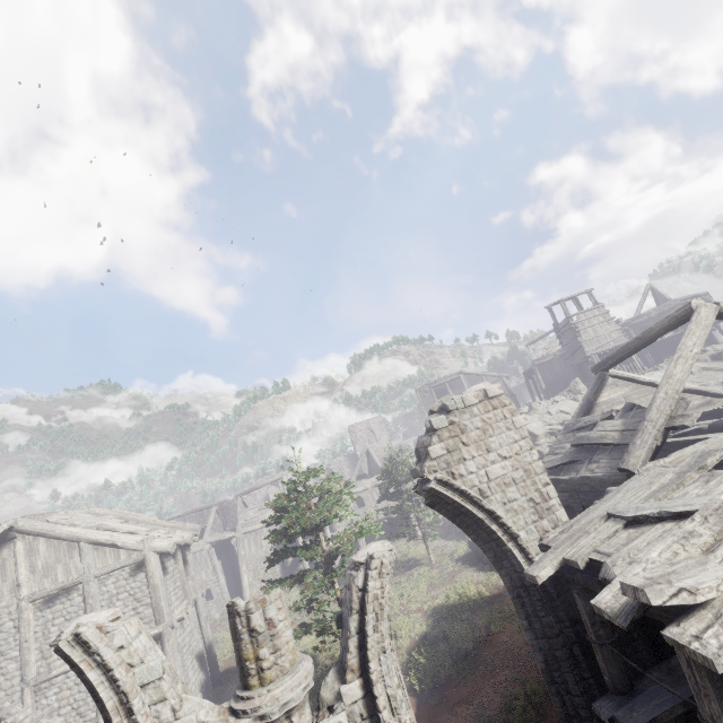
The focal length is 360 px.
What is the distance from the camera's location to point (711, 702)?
441cm

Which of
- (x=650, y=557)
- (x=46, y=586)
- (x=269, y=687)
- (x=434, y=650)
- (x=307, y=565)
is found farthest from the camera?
(x=307, y=565)

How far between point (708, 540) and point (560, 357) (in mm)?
40786

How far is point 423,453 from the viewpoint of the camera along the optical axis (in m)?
8.59

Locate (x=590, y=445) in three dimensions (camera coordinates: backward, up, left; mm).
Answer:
(-10328, -2405, -6536)

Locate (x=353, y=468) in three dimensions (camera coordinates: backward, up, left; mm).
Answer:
(-60844, -17968, 1426)

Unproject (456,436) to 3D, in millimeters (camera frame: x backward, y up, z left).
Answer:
(-8664, -1801, -2288)

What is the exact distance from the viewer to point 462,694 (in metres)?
11.5

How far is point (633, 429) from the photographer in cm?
902

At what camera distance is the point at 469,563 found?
21.1 metres

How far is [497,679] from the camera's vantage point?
1152cm

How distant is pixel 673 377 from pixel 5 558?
2429 cm

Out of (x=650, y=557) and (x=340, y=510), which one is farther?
(x=340, y=510)

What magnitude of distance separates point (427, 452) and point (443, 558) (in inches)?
753

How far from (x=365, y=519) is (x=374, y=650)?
8.88 metres

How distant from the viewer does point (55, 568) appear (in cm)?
1505

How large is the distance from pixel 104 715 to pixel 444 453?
7.29 m

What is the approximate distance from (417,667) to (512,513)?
9.05m

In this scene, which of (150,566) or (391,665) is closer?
(391,665)

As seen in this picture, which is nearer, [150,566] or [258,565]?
[150,566]

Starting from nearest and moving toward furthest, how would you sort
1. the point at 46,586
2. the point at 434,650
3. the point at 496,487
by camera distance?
the point at 496,487 → the point at 434,650 → the point at 46,586

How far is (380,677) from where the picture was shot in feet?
20.7

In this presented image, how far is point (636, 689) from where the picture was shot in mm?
6301
